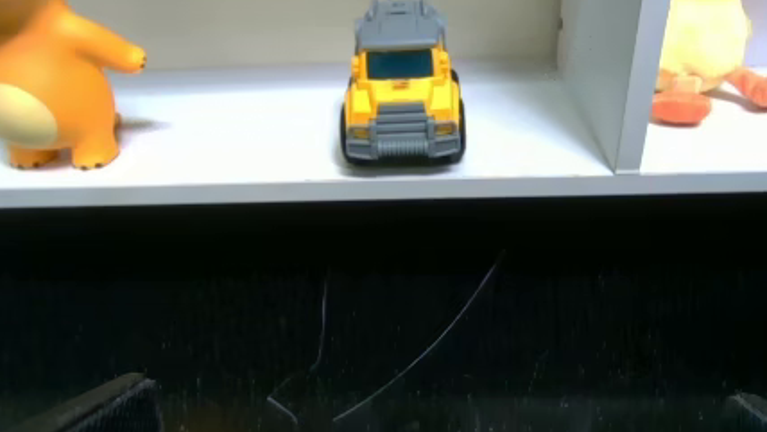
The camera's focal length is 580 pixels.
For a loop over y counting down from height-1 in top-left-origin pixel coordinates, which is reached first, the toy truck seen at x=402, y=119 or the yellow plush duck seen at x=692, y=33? the toy truck
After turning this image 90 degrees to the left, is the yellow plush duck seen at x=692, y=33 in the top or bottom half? top
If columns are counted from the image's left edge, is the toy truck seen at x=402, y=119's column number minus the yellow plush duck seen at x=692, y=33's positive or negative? negative
